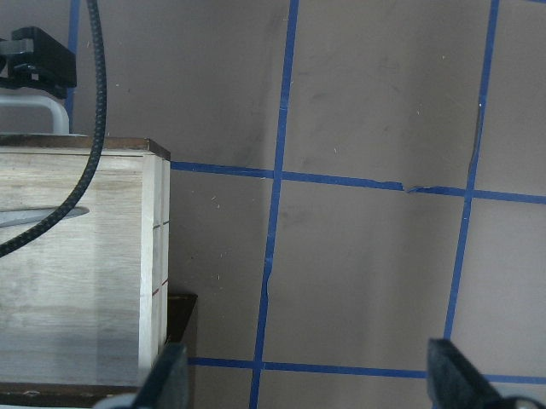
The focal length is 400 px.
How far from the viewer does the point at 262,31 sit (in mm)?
453

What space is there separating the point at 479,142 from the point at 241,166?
0.955 feet

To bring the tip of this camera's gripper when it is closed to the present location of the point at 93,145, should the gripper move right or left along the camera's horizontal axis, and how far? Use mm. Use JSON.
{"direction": "left", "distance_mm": 138}

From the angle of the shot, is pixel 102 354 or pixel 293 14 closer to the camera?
pixel 102 354

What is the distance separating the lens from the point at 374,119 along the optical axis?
1.547 ft

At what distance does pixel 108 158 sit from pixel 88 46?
0.635 feet

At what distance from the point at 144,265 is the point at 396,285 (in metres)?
0.32

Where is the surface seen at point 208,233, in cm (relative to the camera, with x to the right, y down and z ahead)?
(-7.8, 3.3, 47.4)

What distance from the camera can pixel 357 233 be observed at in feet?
1.59

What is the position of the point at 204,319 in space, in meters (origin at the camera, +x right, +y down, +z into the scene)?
(-0.085, 0.139, 0.484)

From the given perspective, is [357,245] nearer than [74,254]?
No

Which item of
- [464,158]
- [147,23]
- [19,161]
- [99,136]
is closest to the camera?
[99,136]

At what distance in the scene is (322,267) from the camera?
1.598 ft

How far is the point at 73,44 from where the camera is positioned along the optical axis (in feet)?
1.45

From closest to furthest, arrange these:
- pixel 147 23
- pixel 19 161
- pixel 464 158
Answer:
1. pixel 19 161
2. pixel 147 23
3. pixel 464 158

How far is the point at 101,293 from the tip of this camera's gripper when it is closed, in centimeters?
25.1

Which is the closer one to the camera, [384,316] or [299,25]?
[299,25]

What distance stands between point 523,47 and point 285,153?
314 mm

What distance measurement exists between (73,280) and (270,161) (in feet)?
0.79

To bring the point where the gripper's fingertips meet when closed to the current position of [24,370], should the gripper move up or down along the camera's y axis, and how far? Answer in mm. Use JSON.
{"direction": "down", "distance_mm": 87}

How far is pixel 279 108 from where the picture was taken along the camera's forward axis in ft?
1.52

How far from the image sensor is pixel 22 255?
345 millimetres

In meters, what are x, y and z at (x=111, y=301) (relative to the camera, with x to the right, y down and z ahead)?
(-0.144, 0.084, 0.350)

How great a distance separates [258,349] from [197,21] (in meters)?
0.40

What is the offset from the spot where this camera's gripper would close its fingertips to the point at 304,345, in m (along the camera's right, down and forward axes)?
(0.025, 0.117, 0.336)

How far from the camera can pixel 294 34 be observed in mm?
455

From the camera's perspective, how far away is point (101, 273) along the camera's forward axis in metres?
0.35
